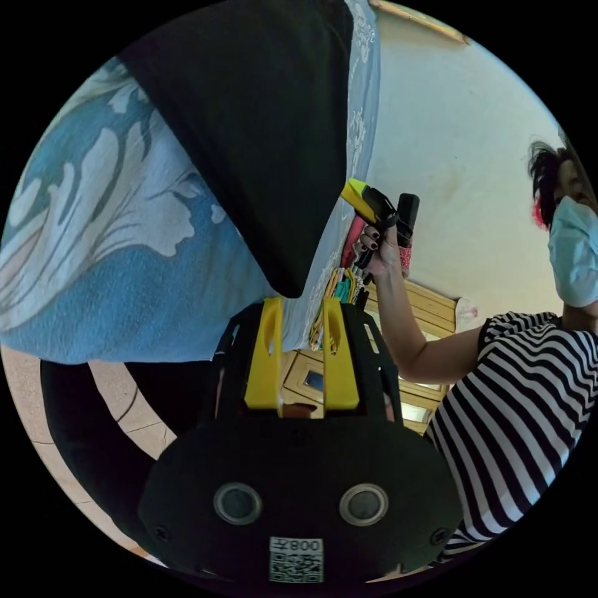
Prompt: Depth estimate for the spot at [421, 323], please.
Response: Approximately 174.1 cm

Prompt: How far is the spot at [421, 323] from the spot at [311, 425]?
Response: Approximately 217.9 cm

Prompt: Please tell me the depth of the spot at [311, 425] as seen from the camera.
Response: Approximately 5.0 cm

